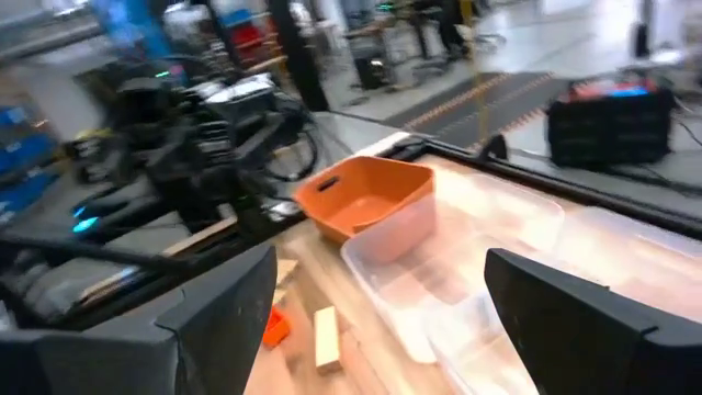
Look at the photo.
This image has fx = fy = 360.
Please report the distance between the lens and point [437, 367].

32.6 centimetres

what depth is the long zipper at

Not in frame

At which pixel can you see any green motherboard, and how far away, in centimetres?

Not in this picture

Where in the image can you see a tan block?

[326, 334]

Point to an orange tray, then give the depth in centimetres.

[368, 195], 63.8 centimetres

